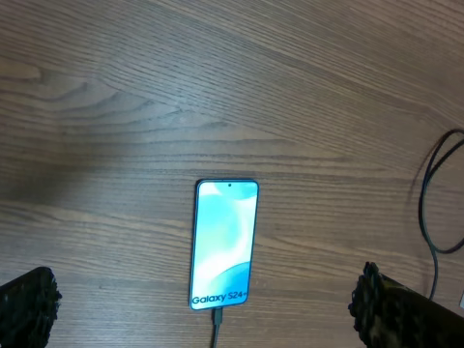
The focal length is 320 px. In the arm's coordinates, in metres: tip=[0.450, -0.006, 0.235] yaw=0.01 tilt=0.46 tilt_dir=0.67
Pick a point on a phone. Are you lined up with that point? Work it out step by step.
Phone: pixel (226, 197)
Where the gripper would land: (123, 166)
Gap right in the image ≈ 0.111 m
Gap up in the image ≈ -0.039 m
Image right, in the arm's axes = (cos(yaw), sin(yaw)) = (cos(0.01), sin(0.01)) = (1.000, 0.010)
Image up, in the arm's axes = (-sin(yaw), cos(yaw)) = (-0.010, 1.000)
Move = gap right × image right + gap up × image up = 0.111 × (1.000, 0.010) + (-0.039) × (-0.010, 1.000) = (0.111, -0.038) m
Goal = tip + move = (0.450, -0.006) + (0.111, -0.038) = (0.561, -0.044) m
Length of the move = √(0.111² + (-0.038)²) = 0.117 m
Lined up (within 0.02 m)? 0.117 ≥ 0.02, so no
